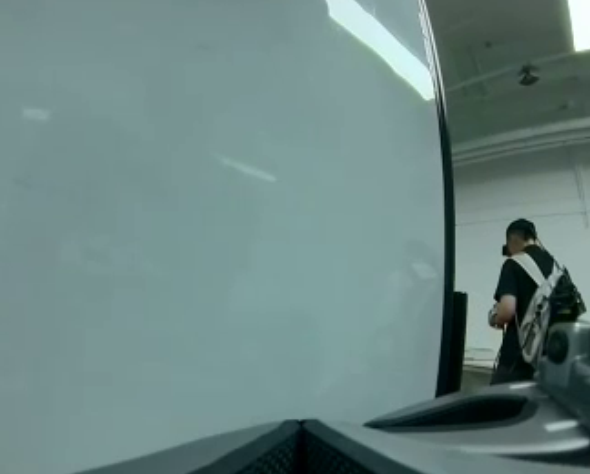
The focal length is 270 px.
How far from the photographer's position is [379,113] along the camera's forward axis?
0.228 m

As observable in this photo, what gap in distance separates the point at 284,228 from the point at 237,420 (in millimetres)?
109

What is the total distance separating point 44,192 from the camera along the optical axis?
89 millimetres

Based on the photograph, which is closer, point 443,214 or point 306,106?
point 306,106

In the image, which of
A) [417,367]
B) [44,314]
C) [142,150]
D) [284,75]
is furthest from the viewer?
[417,367]

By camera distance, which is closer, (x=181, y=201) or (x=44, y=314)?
(x=44, y=314)

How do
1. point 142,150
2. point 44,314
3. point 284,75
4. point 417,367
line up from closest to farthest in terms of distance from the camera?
point 44,314, point 142,150, point 284,75, point 417,367

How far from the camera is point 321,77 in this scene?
0.191m

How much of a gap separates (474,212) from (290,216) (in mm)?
2901

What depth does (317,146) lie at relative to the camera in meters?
0.180

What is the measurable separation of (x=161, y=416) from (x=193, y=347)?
0.037 metres

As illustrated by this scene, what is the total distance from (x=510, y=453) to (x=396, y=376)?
0.476 ft

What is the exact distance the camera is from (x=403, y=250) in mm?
221

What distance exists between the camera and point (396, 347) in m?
0.204

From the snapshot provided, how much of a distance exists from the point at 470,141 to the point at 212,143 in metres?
3.074

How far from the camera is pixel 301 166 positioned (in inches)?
6.69

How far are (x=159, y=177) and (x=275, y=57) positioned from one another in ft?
0.374

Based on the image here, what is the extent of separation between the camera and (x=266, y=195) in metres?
0.153

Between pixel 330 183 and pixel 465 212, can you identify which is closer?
pixel 330 183

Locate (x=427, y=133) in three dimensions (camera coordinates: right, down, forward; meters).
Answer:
(0.139, -0.112, 0.274)

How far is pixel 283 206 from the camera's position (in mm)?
158

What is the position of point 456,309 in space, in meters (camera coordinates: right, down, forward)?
(0.174, 0.074, 0.265)

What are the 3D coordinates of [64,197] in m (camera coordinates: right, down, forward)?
(-0.094, -0.019, 0.094)
